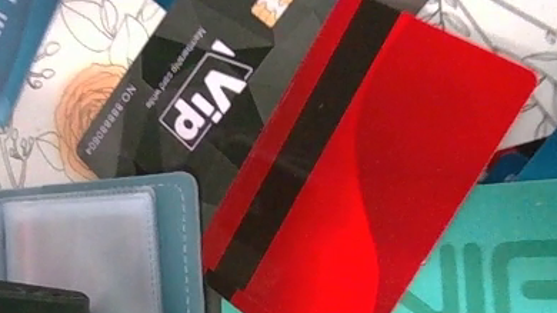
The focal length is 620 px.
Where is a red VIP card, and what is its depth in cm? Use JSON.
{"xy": [389, 125], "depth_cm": 15.5}
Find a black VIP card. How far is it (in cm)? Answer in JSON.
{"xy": [194, 97], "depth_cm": 18.2}
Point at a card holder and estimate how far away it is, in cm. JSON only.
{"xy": [6, 233], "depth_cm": 21.2}
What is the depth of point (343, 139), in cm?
16.1
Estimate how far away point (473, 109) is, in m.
0.146
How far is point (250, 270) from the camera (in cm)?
17.3
